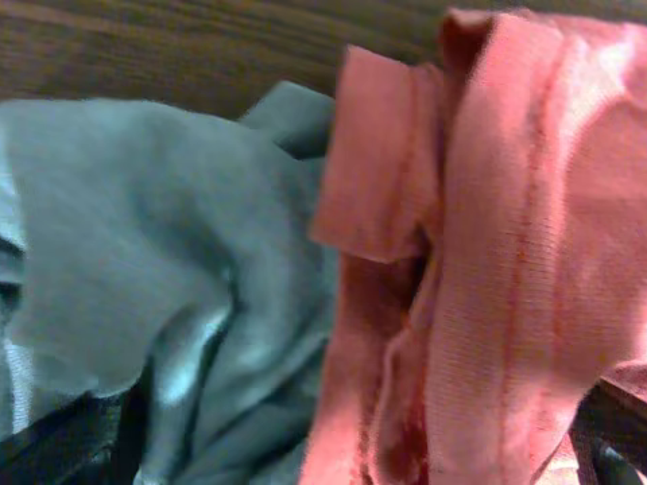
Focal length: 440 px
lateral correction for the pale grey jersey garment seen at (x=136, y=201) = left
